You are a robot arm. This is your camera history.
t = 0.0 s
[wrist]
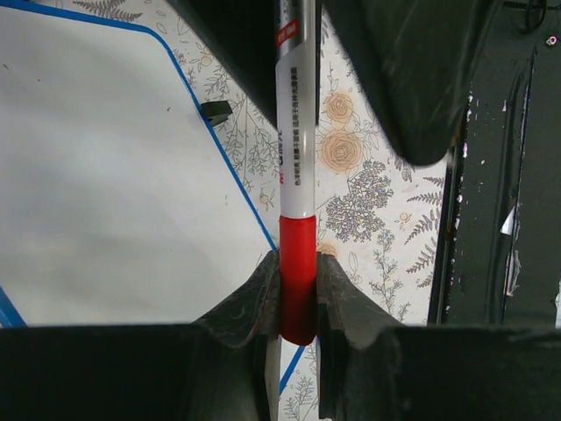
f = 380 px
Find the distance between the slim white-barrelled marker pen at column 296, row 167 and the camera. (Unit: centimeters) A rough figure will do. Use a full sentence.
Along the camera's viewing axis, the slim white-barrelled marker pen at column 296, row 167 is 10 centimeters out.

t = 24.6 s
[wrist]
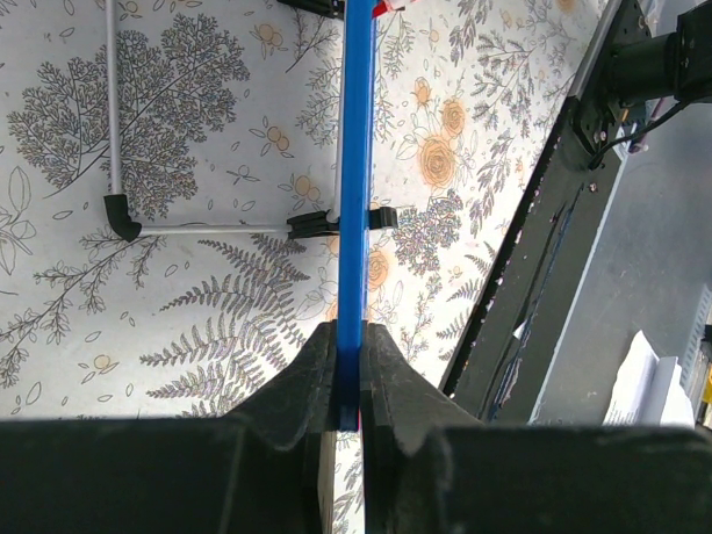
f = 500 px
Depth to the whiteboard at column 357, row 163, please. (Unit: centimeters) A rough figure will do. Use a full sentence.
The distance between the lens and the whiteboard at column 357, row 163 is 11 centimeters.

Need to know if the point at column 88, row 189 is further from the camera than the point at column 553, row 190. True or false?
false

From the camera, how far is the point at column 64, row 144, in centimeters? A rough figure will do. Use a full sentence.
The distance from the camera to the point at column 64, row 144 is 24 centimeters.

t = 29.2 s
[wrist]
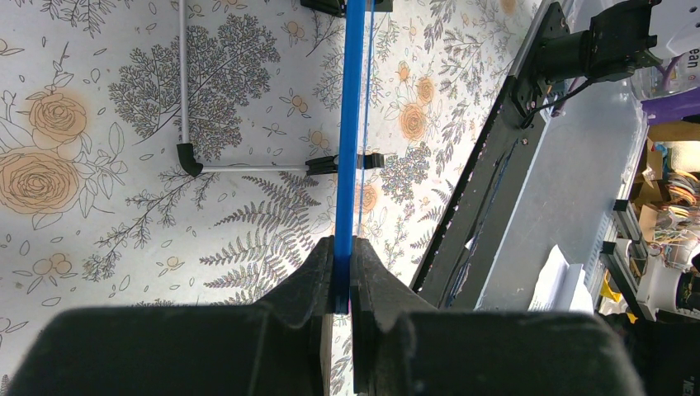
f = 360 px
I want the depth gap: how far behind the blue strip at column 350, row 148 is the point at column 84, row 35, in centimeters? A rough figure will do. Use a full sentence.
The depth gap between the blue strip at column 350, row 148 and the farther point at column 84, row 35 is 10 centimeters.

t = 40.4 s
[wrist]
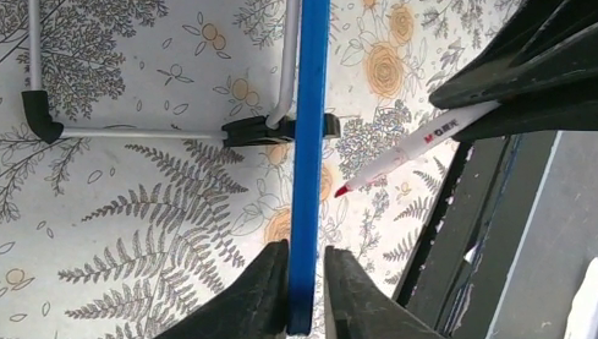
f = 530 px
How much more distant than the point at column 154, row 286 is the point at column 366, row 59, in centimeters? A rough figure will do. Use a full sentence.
From the camera, the point at column 366, row 59 is more distant than the point at column 154, row 286 by 10 centimeters.

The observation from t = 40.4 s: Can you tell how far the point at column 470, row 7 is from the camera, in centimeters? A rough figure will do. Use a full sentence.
The estimated depth of the point at column 470, row 7 from the camera is 46 centimeters.

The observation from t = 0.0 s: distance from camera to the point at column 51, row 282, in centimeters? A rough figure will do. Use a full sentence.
From the look of it, the point at column 51, row 282 is 18 centimeters from the camera.

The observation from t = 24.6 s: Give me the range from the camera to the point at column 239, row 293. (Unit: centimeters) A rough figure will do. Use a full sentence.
The distance between the lens and the point at column 239, row 293 is 30 centimeters.

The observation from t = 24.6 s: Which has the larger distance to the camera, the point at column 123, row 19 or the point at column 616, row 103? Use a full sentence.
Between the point at column 123, row 19 and the point at column 616, row 103, the object deeper in the scene is the point at column 616, row 103.

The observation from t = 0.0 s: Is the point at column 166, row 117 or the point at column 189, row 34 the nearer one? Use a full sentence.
Looking at the point at column 166, row 117 and the point at column 189, row 34, what sits nearer the lens is the point at column 166, row 117.

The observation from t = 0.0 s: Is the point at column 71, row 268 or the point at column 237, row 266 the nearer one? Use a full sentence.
Between the point at column 71, row 268 and the point at column 237, row 266, the one that comes first in depth is the point at column 71, row 268.

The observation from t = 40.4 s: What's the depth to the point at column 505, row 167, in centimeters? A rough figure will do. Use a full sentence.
The distance between the camera and the point at column 505, row 167 comes out to 50 centimeters.

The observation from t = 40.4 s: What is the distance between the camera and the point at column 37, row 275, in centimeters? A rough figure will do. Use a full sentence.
The point at column 37, row 275 has a depth from the camera of 25 centimeters.

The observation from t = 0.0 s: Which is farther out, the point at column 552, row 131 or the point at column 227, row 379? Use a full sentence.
Between the point at column 552, row 131 and the point at column 227, row 379, the one lying at greater depth is the point at column 552, row 131.

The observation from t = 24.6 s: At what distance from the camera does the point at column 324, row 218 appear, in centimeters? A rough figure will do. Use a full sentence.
Looking through the camera, the point at column 324, row 218 is about 32 centimeters away.

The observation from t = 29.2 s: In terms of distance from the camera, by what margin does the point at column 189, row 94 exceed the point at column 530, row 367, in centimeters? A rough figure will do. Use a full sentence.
The front-to-back separation from the point at column 530, row 367 back to the point at column 189, row 94 is 23 centimeters.

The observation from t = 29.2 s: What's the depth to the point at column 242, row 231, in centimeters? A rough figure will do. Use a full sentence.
Relative to the camera, the point at column 242, row 231 sits at a depth of 29 centimeters.

